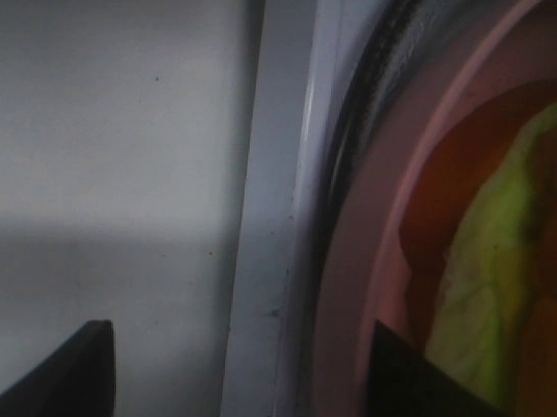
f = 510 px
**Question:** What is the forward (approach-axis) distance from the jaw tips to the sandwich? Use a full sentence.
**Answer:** Moving straight along its axis, the tool tip reaches the level of the sandwich after 0.017 m.

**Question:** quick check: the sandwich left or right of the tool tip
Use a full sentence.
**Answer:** With the gripper as reference, the sandwich sits to the right.

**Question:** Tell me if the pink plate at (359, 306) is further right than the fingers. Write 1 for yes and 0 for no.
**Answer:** 1

